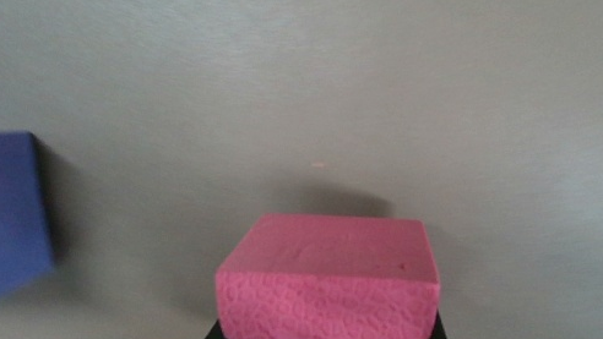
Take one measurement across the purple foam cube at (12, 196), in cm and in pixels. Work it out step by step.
True span ≈ 6.2 cm
Edges: (12, 132), (12, 291)
Apparent span = 291 - 132 = 159 px
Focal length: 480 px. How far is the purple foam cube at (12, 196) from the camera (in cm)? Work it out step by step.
Distance from the camera = focal length × true span / apparent span = 480 × 6.2 / 159 = 18.7 cm
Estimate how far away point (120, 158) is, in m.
0.197
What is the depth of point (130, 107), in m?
0.195
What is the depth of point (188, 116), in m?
0.195
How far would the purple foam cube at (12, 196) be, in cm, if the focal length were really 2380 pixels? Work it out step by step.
Distance from the camera = focal length × true span / apparent span = 2380 × 6.2 / 159 = 92.8 cm
